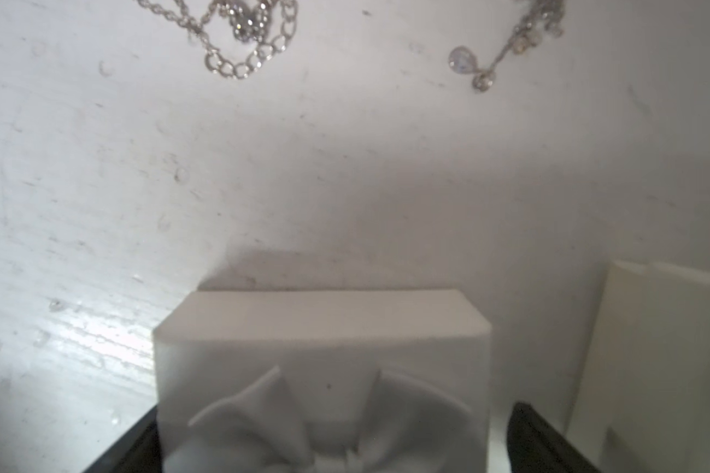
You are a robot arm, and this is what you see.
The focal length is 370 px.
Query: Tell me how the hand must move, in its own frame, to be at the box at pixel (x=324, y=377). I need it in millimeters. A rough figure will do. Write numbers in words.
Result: four millimetres left, twenty-three millimetres up, six millimetres back
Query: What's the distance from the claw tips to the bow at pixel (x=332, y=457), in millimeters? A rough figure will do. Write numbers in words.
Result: seventeen millimetres
